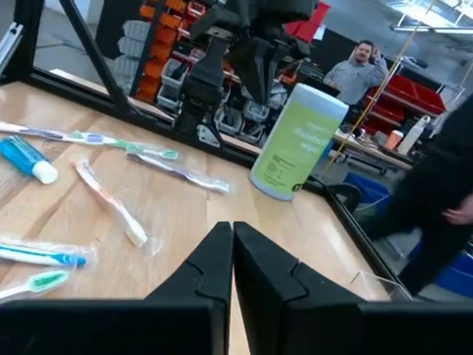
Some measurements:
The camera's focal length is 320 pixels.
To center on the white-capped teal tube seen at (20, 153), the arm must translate left.
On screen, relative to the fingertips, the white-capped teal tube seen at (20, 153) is higher.
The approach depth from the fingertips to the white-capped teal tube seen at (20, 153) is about 29.1 centimeters.
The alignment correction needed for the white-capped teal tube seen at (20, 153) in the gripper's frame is 23.9 centimeters left and 5.5 centimeters down.
